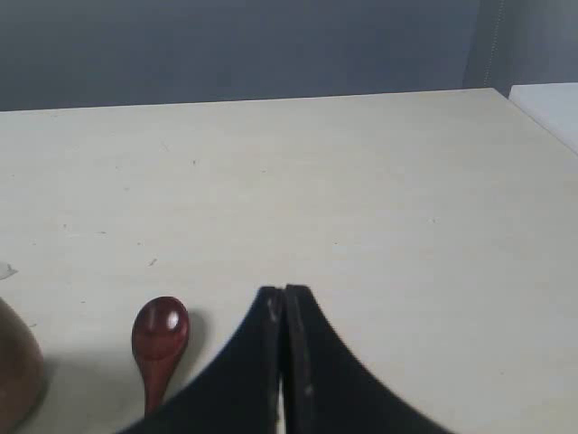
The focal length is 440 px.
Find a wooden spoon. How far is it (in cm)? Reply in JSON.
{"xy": [161, 327], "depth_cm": 30.6}
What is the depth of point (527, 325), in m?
0.32
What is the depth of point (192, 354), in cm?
30.8
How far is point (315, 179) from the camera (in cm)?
48.3
